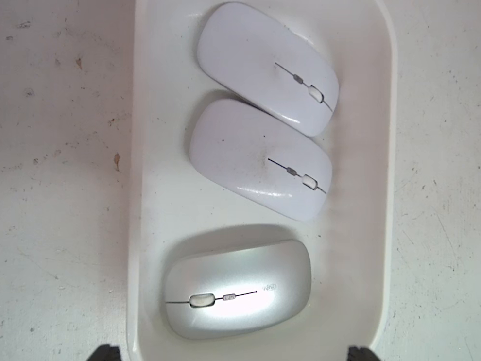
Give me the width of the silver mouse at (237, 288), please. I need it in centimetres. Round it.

6 centimetres.

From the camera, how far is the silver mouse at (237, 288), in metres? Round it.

0.22 metres.

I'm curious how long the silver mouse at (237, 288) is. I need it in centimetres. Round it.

11 centimetres.

